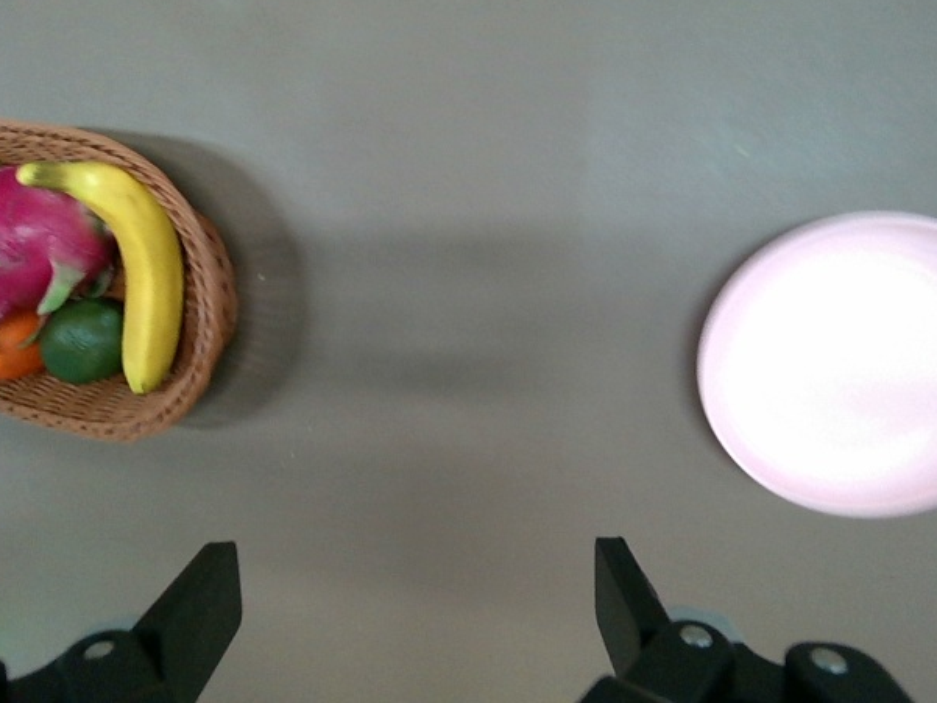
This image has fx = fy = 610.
Query: Cutting the print down the middle and keeping only the right piece, would you still have most of the banana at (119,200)?
(A) no
(B) yes
Result: (A) no
Query: Which way should a virtual pan shift the view, right or left, so that the banana drifts toward the edge?
(A) right
(B) left
Result: (A) right
